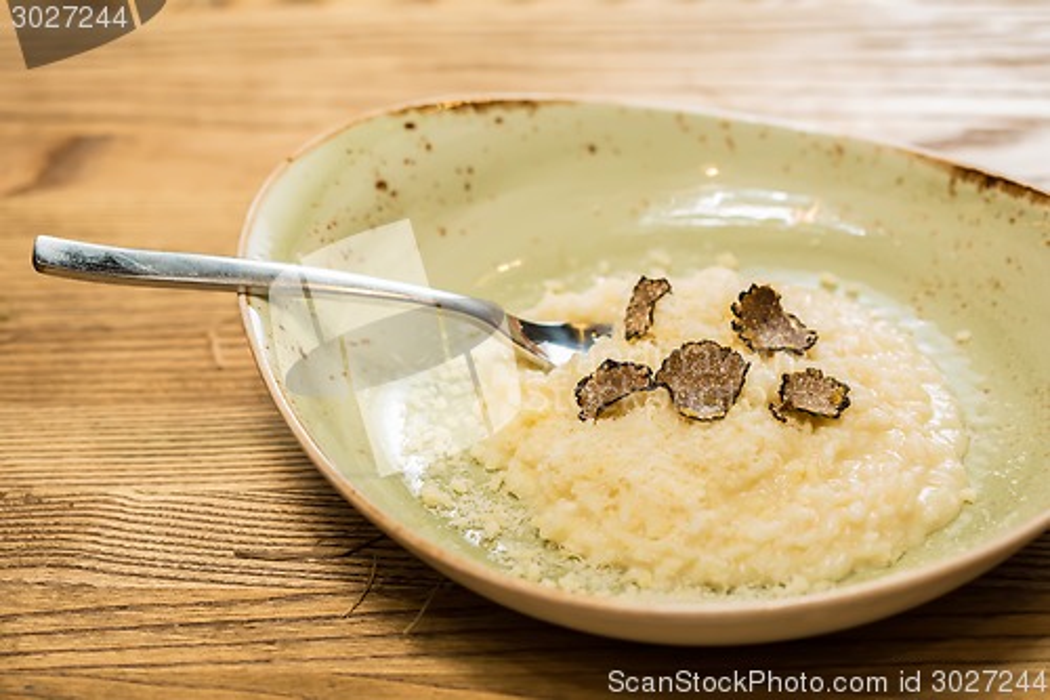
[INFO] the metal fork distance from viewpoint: 541 mm.
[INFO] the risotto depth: 491 mm.
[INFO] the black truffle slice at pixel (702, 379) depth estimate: 512 mm.
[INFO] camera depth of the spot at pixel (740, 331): 537 mm.
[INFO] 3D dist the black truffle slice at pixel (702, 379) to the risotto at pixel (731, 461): 31 mm.
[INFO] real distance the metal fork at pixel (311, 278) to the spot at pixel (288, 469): 59 mm.
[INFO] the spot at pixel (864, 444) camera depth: 510 mm.
